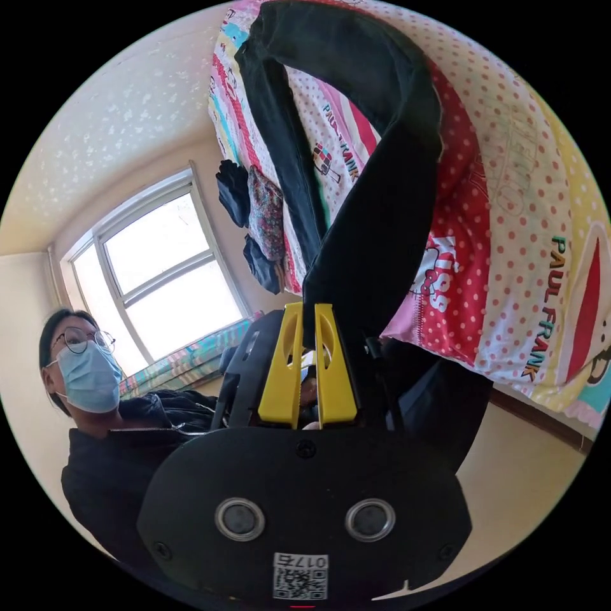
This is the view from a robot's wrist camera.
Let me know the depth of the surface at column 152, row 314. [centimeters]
It's roughly 131.1 centimeters from the lens.
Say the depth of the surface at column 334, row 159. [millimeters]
Around 231 millimeters.
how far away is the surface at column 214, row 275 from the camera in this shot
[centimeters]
Roughly 149.7 centimeters from the viewpoint.
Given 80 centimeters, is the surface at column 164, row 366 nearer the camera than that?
No.
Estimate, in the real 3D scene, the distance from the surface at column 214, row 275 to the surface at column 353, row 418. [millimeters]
roughly 1713 millimeters
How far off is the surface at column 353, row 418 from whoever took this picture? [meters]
It's 0.059 meters away.
